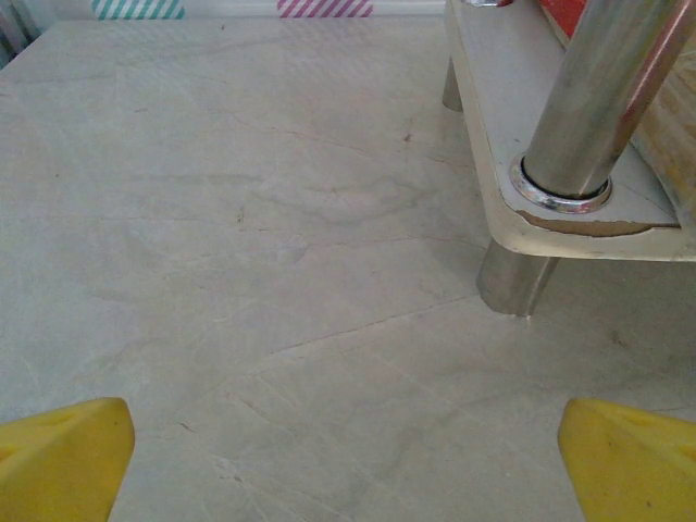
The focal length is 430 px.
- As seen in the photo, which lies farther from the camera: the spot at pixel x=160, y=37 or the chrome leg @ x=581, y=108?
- the spot at pixel x=160, y=37
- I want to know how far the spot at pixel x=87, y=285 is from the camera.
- approximately 193 millimetres
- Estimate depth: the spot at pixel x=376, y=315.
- approximately 180 millimetres
